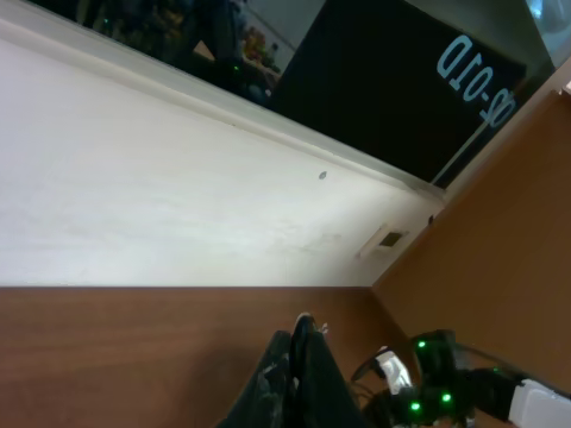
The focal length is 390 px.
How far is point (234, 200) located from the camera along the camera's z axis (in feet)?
2.284

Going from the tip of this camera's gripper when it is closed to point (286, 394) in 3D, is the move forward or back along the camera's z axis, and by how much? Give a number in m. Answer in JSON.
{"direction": "back", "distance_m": 0.029}

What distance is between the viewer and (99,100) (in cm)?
46.9

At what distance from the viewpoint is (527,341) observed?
94.5cm

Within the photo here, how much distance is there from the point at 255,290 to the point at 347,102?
0.474 meters

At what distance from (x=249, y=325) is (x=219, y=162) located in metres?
0.374

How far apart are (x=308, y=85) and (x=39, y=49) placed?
39.7 centimetres

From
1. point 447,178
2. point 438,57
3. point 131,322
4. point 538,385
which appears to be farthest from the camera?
point 447,178

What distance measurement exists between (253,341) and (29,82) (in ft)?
1.902

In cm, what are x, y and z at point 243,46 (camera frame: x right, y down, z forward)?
(-6.1, -24.5, 56.9)

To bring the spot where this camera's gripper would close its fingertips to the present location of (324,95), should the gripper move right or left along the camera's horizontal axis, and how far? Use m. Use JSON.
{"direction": "right", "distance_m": 0.067}

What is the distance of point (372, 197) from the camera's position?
0.911m

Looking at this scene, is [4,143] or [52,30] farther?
[4,143]

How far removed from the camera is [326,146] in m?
0.740

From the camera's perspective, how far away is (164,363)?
25.00 inches

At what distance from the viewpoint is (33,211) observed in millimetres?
526

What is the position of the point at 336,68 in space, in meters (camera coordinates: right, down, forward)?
(0.089, -0.255, 0.671)

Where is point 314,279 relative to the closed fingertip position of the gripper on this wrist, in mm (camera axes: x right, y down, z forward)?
(77, 147, 964)

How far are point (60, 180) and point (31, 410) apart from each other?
287 mm

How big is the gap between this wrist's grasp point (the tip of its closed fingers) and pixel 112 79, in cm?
46.0

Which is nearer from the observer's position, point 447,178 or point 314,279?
point 314,279

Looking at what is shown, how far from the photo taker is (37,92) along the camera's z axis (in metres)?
0.432

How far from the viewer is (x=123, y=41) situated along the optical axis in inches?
19.36

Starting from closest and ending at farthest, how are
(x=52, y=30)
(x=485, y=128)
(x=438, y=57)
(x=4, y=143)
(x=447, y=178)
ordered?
(x=52, y=30)
(x=4, y=143)
(x=438, y=57)
(x=485, y=128)
(x=447, y=178)

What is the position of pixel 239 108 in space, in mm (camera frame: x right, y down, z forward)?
(-69, -161, 595)

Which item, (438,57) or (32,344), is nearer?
(32,344)

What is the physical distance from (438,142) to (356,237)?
12.75 inches
